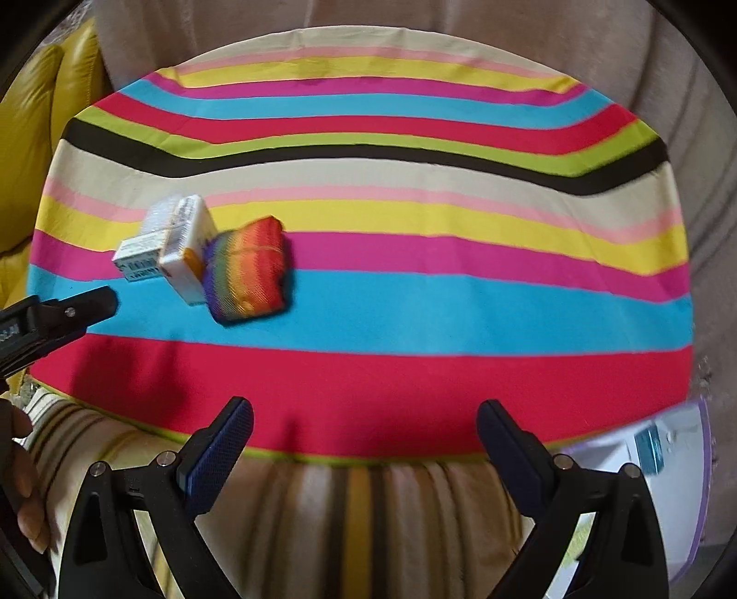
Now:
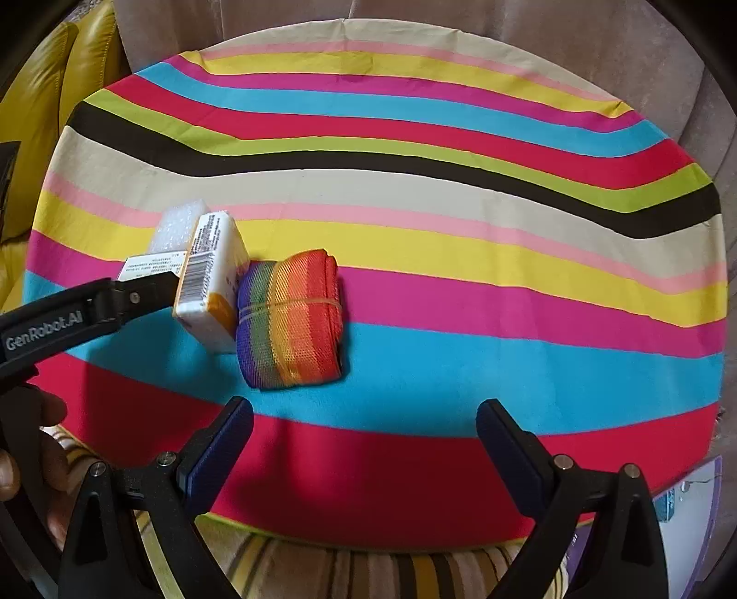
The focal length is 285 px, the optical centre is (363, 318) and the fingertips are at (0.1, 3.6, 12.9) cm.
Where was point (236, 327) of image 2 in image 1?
[203, 274]
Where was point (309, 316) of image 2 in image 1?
[257, 259]
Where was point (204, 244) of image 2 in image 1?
[182, 218]
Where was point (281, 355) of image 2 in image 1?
[237, 291]
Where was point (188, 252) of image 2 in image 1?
[169, 226]
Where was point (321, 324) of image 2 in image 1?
[268, 265]
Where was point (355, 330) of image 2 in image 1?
[298, 274]
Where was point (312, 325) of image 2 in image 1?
[259, 265]
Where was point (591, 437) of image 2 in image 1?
[530, 362]
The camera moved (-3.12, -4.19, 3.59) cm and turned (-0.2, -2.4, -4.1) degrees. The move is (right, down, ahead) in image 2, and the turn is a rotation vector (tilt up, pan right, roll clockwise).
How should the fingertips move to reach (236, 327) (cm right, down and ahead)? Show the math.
Same point in image 1: (203, 274)
Lens distortion: too large to triangulate
Depth by eye: about 14.4 cm
Right of the camera: about -6.9 cm
Down from the camera: about 0.5 cm
From the fingertips = (right, down, depth) - fingertips = (-6.9, 0.5, 14.4) - (0.1, 3.6, 12.9) = (-7.0, -3.1, 1.5) cm
Would the fingertips close on that exact spot? no
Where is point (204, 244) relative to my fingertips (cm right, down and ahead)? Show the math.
Same point in image 1: (182, 218)
Lens distortion: too large to triangulate
Depth by eye: about 13.6 cm
Right of the camera: about -8.8 cm
Down from the camera: about -4.1 cm
From the fingertips = (right, down, depth) - fingertips = (-8.8, -4.1, 13.6) - (0.1, 3.6, 12.9) = (-8.9, -7.7, 0.7) cm
Would the fingertips close on that exact spot? no
